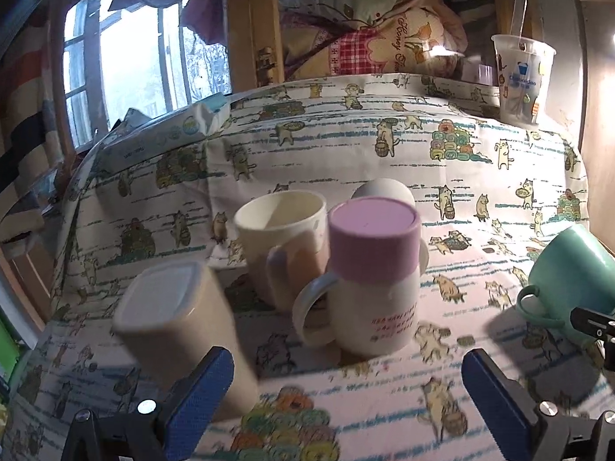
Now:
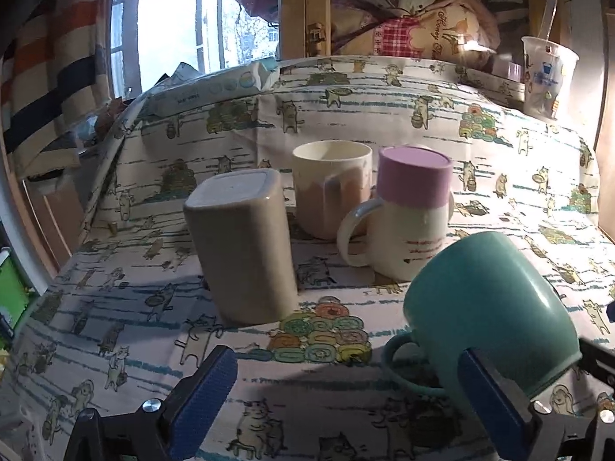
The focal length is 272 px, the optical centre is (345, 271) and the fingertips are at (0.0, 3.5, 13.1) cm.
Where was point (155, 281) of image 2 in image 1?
[121, 364]
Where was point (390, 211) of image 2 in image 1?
[348, 287]
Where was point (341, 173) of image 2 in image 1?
[289, 242]
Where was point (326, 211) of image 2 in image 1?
[276, 289]
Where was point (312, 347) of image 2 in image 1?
[276, 448]
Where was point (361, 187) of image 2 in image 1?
[316, 251]
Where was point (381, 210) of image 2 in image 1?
[337, 287]
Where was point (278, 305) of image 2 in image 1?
[235, 405]
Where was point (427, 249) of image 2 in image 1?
[396, 324]
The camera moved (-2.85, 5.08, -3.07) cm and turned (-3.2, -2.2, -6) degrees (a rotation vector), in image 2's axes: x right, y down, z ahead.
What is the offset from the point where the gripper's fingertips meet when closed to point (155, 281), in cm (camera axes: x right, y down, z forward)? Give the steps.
Same point in image 1: (121, 364)
Lens distortion: too large to triangulate
Depth by eye ≈ 24.3 cm
Right of the camera ≈ -20.7 cm
Down from the camera ≈ 1.1 cm
From the fingertips = (right, down, depth) - fingertips = (-20.7, 1.1, 24.3) - (0.0, 3.5, 13.1) = (-20.7, -2.4, 11.2) cm
Would the fingertips close on that exact spot? no
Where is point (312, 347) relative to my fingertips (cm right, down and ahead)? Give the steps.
Same point in image 1: (276, 448)
Lens distortion: too large to triangulate
Depth by eye ≈ 19.0 cm
Right of the camera ≈ -2.4 cm
Down from the camera ≈ 5.5 cm
From the fingertips = (right, down, depth) - fingertips = (-2.4, 5.5, 19.0) - (0.0, 3.5, 13.1) = (-2.4, 2.0, 5.9) cm
Would the fingertips close on that exact spot? no
